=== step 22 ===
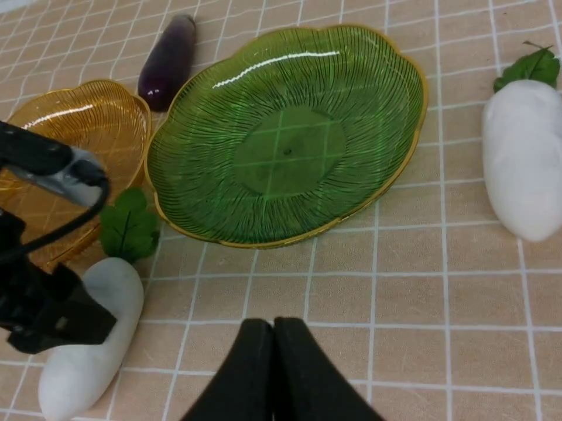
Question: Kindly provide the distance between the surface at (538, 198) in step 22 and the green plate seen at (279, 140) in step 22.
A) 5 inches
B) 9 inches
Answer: B

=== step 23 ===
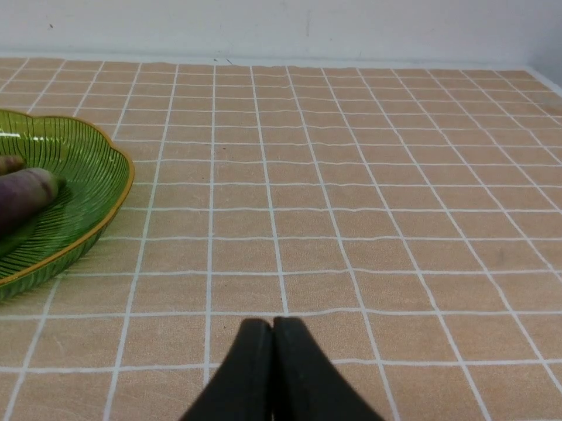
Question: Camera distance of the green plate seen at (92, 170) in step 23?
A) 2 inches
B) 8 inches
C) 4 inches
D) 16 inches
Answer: D

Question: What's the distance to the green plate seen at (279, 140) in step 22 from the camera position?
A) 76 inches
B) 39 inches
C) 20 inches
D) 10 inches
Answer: C

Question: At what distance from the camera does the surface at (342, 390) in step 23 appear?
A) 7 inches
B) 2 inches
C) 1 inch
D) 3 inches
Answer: D

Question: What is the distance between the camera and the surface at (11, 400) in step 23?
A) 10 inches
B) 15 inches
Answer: A

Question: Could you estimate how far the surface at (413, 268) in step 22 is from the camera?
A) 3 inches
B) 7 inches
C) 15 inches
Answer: C

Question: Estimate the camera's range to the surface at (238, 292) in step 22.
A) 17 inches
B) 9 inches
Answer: A

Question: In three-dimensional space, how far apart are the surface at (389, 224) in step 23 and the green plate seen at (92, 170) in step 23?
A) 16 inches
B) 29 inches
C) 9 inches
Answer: C

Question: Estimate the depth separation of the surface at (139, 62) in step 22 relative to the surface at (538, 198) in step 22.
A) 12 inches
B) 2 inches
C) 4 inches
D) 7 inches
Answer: A

